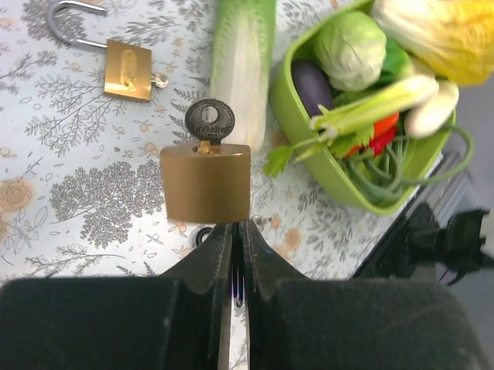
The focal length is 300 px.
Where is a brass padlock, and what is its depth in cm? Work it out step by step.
Location: (206, 173)
Edge pixels: (205, 99), (205, 223)
Size in pixels = 223 − 99 = 124 px
Physical size ≈ 4.3 cm
Depth = focal length × physical size / size in pixels = 300 × 4.3 / 124 = 10.4 cm
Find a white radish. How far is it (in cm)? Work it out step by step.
Location: (428, 117)
Edge pixels: (408, 136), (457, 86)
Size in pixels = √((457 − 408)² + (136 − 86)²) = 70 px
Physical size ≈ 12.0 cm
Depth = focal length × physical size / size in pixels = 300 × 12.0 / 70 = 51.4 cm
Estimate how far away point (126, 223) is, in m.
0.330
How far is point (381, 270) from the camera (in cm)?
50.5
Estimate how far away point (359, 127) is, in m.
0.368
